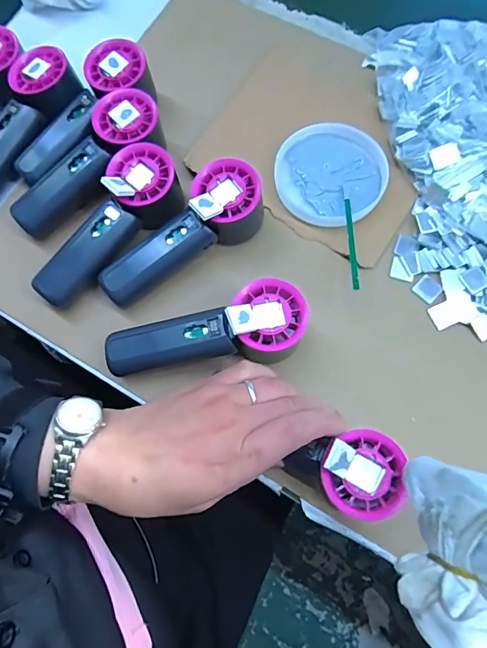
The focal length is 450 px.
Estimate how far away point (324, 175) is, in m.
0.40
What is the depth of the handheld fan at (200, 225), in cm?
38.3
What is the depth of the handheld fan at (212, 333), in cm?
34.5
